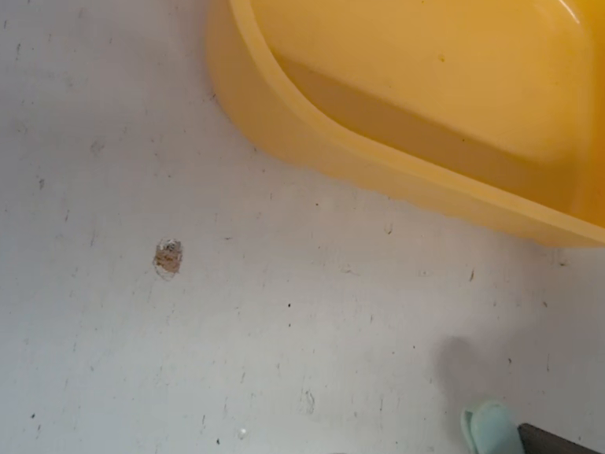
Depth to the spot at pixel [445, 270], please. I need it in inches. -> 10.1 inches
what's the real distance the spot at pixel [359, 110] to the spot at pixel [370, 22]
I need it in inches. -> 1.6 inches
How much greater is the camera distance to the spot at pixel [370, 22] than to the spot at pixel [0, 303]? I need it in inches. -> 2.8 inches
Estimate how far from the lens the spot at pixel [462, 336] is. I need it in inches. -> 10.1 inches
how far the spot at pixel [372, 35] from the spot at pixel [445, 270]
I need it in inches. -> 4.4 inches
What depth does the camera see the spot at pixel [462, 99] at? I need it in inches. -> 10.6 inches
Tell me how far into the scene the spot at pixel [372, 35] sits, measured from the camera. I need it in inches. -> 9.7 inches
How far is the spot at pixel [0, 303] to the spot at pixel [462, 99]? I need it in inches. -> 8.7 inches
